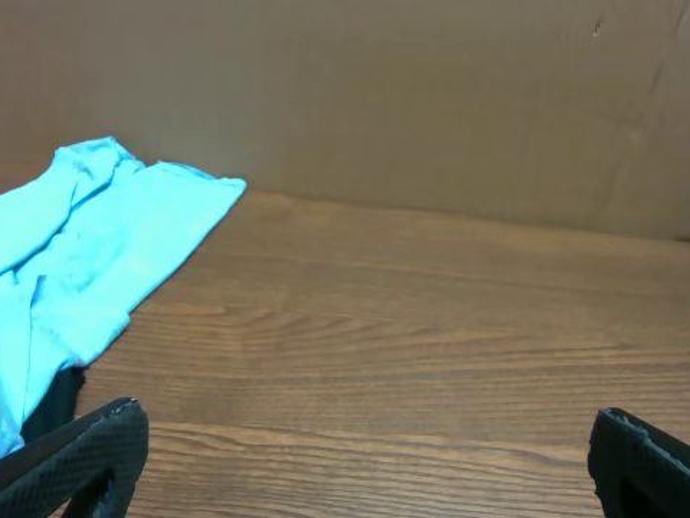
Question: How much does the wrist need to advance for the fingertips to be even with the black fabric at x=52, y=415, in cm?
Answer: 13.1

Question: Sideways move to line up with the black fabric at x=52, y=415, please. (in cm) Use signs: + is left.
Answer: 18.6

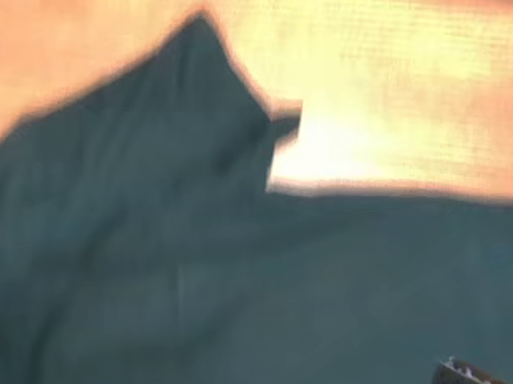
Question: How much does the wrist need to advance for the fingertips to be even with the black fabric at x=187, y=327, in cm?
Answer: 20.1

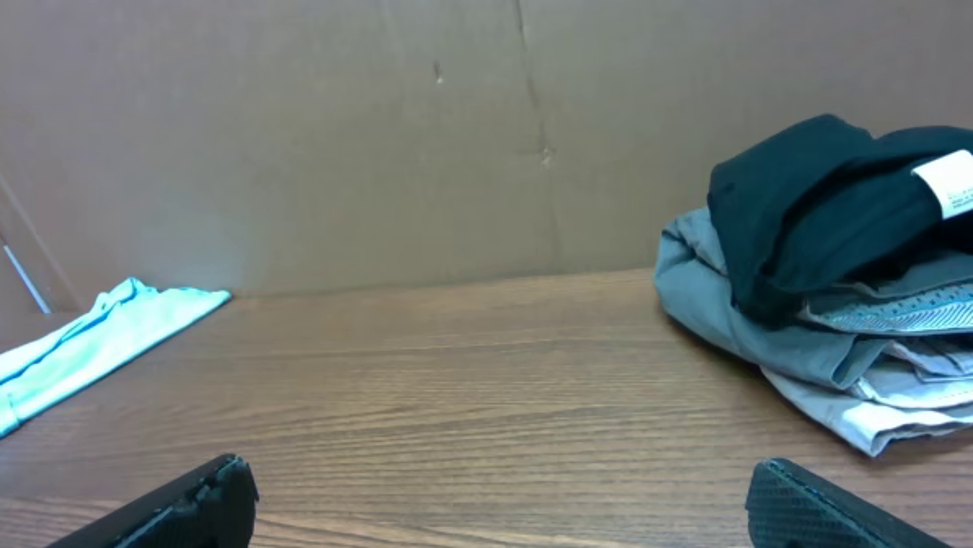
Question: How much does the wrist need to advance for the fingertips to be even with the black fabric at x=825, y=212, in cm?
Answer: 24.5

